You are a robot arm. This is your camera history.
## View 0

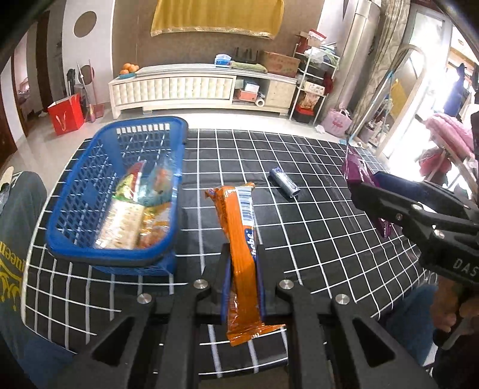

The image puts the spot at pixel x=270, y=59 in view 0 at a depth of 128.5 cm.
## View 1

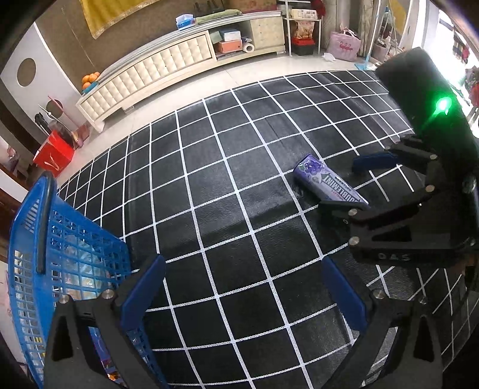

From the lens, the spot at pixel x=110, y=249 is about 14.9 cm away.
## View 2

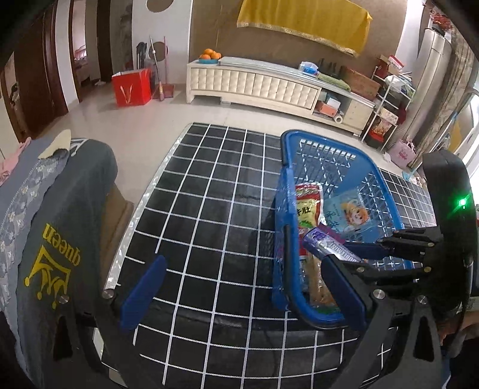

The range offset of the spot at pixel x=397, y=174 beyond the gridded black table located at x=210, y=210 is 101.1 cm.
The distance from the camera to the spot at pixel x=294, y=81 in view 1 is 26.7 cm.
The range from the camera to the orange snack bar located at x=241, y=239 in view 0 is 10.2 cm.
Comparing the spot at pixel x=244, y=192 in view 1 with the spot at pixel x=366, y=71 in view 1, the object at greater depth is the spot at pixel x=366, y=71 in view 1.
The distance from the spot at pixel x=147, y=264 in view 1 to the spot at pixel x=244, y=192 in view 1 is 12.4 cm.
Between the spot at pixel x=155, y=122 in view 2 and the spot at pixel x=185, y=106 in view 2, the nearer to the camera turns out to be the spot at pixel x=155, y=122 in view 2.
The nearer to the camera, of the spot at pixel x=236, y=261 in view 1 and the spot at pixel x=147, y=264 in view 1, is the spot at pixel x=147, y=264 in view 1.
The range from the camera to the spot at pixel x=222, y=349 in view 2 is 18.0 cm.
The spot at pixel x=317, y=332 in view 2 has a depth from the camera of 20.3 cm.
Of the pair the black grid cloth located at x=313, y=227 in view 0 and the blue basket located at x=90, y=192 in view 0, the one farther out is the black grid cloth.
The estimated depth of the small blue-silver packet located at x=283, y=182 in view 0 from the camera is 39.3 cm.
